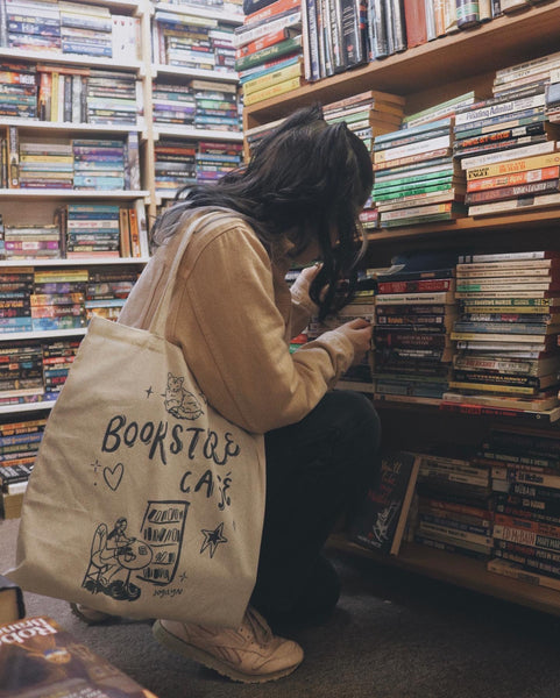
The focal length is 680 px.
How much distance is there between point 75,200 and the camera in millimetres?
2758

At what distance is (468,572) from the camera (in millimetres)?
1336

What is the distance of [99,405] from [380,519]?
2.57ft

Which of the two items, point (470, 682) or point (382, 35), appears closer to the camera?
point (470, 682)

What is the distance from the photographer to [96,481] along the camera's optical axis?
889 millimetres

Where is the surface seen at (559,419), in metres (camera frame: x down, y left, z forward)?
(0.14, -0.54, 1.32)

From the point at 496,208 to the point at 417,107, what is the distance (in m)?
0.48

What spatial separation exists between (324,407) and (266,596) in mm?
358

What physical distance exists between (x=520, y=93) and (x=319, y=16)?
521 mm

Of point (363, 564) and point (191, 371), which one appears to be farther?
point (363, 564)

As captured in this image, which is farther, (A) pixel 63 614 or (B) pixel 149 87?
(B) pixel 149 87

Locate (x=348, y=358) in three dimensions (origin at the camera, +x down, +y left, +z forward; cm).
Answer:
(2, -12, 121)

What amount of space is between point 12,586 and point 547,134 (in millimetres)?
1116

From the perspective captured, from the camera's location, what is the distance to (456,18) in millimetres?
1261

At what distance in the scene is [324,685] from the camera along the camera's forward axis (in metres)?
1.09

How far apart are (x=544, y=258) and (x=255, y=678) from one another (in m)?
0.89

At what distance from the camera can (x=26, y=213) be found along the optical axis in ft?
8.78

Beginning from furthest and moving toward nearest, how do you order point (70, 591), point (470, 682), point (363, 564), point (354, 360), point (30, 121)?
1. point (30, 121)
2. point (363, 564)
3. point (354, 360)
4. point (470, 682)
5. point (70, 591)

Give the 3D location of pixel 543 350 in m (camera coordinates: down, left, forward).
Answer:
(0.00, -0.48, 1.23)

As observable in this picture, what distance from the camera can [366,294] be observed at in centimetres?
146

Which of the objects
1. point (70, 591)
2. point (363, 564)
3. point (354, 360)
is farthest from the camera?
point (363, 564)

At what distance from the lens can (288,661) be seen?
3.71 feet

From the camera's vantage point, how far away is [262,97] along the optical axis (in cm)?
166
